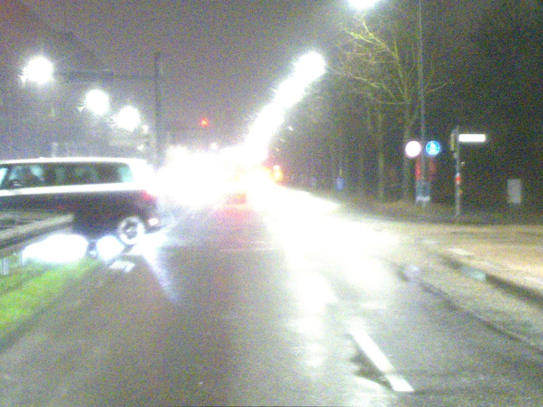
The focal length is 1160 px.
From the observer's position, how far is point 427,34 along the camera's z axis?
5537 cm

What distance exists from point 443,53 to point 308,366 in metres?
50.0

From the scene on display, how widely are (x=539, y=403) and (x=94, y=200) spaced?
53.9 feet

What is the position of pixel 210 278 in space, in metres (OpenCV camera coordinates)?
(-0.92, 1.12, 17.52)

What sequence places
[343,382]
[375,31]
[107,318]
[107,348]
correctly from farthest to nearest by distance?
[375,31] → [107,318] → [107,348] → [343,382]

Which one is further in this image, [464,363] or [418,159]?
[418,159]

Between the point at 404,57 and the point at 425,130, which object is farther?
the point at 404,57

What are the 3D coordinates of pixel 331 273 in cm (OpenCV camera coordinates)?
(95, 110, 1844)

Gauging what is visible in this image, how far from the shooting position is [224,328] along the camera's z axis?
1200 centimetres

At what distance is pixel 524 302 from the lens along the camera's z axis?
47.9 ft

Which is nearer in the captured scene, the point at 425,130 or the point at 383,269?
the point at 383,269

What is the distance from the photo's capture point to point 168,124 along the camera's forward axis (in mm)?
45294

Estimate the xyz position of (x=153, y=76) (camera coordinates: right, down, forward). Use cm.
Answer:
(-461, -496, 4555)

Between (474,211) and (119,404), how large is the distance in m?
39.1

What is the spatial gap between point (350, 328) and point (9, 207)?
12240 millimetres

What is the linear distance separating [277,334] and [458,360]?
7.38ft

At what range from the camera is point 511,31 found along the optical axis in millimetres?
74647

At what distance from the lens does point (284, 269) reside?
19.3 meters

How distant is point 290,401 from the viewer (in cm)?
808

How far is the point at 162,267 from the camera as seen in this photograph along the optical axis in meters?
19.7

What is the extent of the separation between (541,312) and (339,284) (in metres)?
3.94

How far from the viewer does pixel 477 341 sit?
1111cm

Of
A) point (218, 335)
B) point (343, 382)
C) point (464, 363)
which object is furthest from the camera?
point (218, 335)
